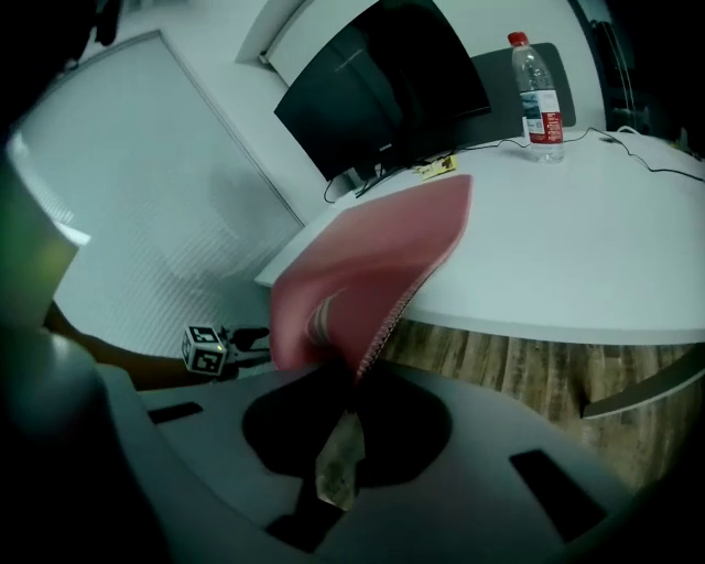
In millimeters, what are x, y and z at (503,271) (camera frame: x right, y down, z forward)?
(129, -5, 116)

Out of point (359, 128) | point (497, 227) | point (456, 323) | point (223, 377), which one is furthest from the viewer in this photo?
point (359, 128)

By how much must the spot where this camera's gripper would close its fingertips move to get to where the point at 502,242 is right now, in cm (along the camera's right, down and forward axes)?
(15.6, -8.7, 2.7)

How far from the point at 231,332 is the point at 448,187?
536 millimetres

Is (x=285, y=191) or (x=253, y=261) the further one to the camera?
(x=285, y=191)

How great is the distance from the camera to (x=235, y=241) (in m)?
0.566

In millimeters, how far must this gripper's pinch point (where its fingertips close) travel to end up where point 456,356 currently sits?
845

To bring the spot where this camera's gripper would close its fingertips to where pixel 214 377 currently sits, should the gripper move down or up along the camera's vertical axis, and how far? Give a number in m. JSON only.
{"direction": "down", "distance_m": 0.150}

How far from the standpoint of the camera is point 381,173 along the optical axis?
60.9 centimetres

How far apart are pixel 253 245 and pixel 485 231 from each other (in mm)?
733

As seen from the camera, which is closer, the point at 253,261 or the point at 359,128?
the point at 359,128

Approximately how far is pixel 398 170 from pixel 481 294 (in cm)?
61.3

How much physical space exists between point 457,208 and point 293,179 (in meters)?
0.792

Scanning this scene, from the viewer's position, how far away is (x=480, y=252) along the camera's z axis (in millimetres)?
143

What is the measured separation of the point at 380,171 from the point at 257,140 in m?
0.590

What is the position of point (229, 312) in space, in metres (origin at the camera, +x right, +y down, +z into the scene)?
(-0.484, 0.136, 0.549)

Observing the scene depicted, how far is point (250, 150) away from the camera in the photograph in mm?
561

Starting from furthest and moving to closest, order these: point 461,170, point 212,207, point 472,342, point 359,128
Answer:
point 472,342, point 212,207, point 359,128, point 461,170

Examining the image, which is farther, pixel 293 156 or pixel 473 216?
pixel 293 156

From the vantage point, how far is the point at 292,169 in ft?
2.348

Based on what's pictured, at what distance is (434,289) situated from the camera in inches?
5.83

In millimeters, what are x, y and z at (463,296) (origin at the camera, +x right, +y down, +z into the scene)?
(92, 17, 126)

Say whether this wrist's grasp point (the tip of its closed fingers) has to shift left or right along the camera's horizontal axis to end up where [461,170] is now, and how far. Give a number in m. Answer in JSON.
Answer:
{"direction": "right", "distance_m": 0.246}

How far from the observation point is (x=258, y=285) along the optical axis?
631 mm

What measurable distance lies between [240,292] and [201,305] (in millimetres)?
159

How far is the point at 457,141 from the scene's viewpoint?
1.314 feet

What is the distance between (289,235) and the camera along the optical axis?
729 millimetres
